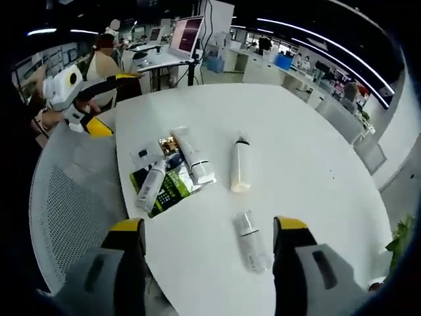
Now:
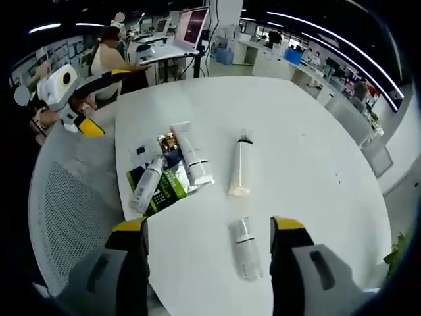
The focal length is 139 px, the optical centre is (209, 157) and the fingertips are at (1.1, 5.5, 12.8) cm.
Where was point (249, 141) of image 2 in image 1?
[246, 142]
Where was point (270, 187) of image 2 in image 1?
[268, 184]
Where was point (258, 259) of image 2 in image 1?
[264, 250]
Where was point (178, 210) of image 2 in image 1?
[183, 208]
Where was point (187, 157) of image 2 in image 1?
[189, 158]
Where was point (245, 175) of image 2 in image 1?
[245, 173]
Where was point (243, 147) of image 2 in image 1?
[241, 148]
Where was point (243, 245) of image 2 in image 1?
[248, 238]
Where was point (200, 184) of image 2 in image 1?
[203, 183]
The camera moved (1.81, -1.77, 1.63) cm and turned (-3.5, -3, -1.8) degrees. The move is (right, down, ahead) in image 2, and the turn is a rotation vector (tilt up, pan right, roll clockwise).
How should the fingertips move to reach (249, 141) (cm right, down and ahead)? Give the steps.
Same point in image 1: (246, 142)
Lens distortion: small
With the camera's turn undone = (246, 142) rotated by (3.5, 3, 1.8) degrees = (255, 134)
Parallax in y = 134 - 141 = -7 px, too small to triangulate
Depth by eye: about 31.0 cm
Right of the camera: about 9.2 cm
Down from the camera: about -3.6 cm
Offset = (right, down, depth) - fingertips = (9.2, -3.6, 31.0) - (1.1, 5.5, 12.8) = (8.1, -9.1, 18.2) cm
Between the fingers? no
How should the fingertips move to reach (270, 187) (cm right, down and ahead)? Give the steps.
Same point in image 1: (268, 184)
Lens distortion: small
With the camera's turn undone = (268, 184) rotated by (3.5, 3, 1.8) degrees = (275, 178)
Parallax in y = 178 - 187 = -9 px, too small to triangulate
Depth by eye: about 28.8 cm
Right of the camera: about 13.8 cm
Down from the camera: about 6.7 cm
Offset = (right, down, depth) - fingertips = (13.8, 6.7, 28.8) - (1.1, 5.5, 12.8) = (12.7, 1.2, 16.0) cm
Between the fingers? no
